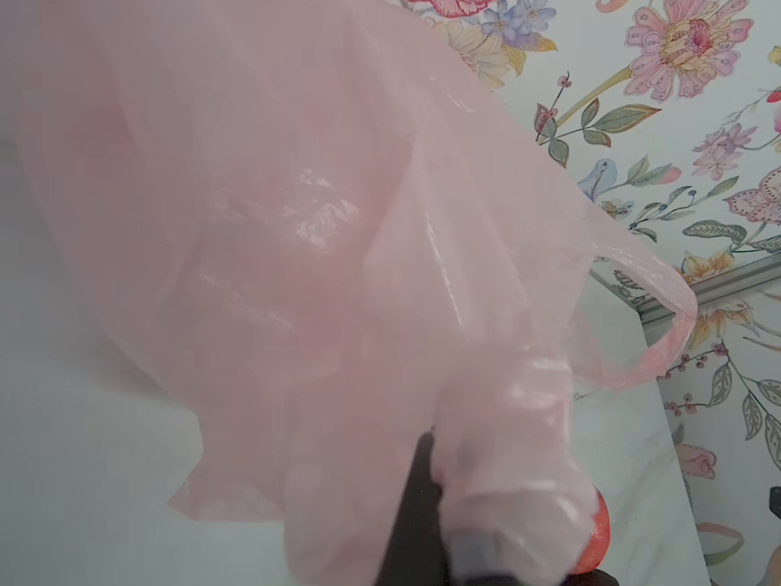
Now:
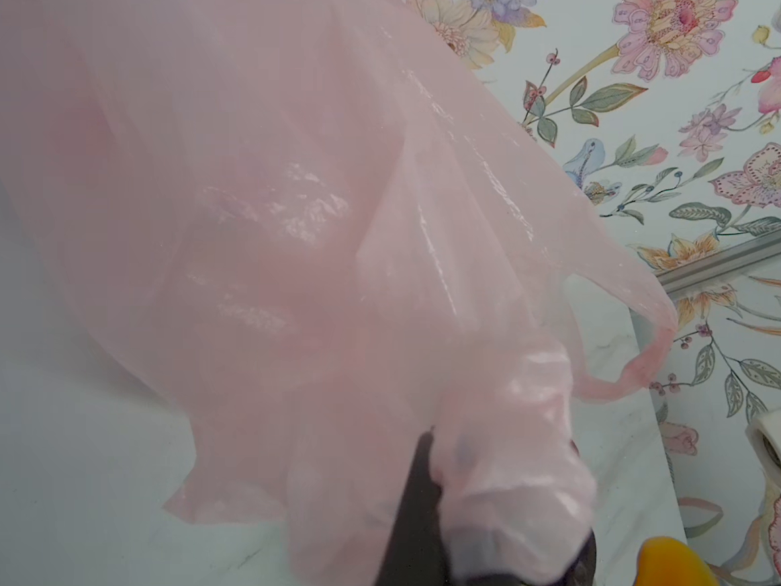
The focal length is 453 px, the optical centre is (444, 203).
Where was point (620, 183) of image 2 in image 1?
[632, 201]
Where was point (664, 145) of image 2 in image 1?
[677, 164]
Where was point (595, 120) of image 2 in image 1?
[607, 141]
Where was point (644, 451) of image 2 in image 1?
[661, 477]
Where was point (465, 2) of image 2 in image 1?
[476, 27]
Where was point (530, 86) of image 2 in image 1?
[541, 108]
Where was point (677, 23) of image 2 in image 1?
[691, 44]
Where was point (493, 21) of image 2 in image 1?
[503, 45]
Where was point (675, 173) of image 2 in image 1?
[689, 191]
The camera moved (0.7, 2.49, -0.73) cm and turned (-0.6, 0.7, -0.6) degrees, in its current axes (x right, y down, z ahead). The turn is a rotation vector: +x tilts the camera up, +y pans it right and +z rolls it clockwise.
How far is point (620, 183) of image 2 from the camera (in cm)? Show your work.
Same point in image 1: (632, 201)
Lens distortion: small
Corrected for the turn = (632, 201) rotated by (0.6, -0.7, 0.6) degrees = (626, 198)
Shift in y = 198 - 183 = 15 px
Pixels from centre = 198 - 203 = -5 px
Depth = (focal length * move down - pixels from centre * move ahead) / shift = (453 * 2.49 - (-5) * (-0.73)) / 15 = (1127.97 - 3.65) / 15 = 1124.32 / 15 = 75.0 cm
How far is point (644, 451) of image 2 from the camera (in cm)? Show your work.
Same point in image 1: (661, 477)
Lens distortion: small, but non-square pixels can throw off triangulation
Estimated depth ~ 66.4 cm
